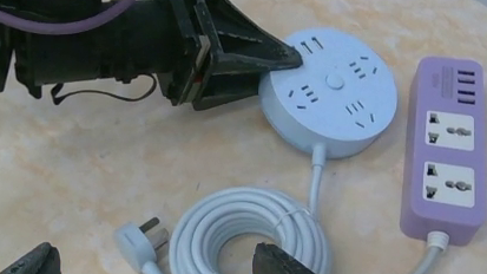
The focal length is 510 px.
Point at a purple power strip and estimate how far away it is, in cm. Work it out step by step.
Location: (446, 132)
Opposite edges: (407, 148), (485, 153)
Size in the image = sqrt((485 - 407)^2 + (153 - 148)^2) = 78 px
Real size: about 5.4 cm
Distance = focal length * real size / size in the image = 510 * 5.4 / 78 = 35.3 cm
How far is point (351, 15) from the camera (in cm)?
51.0
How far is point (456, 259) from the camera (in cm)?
36.3
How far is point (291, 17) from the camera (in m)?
0.521
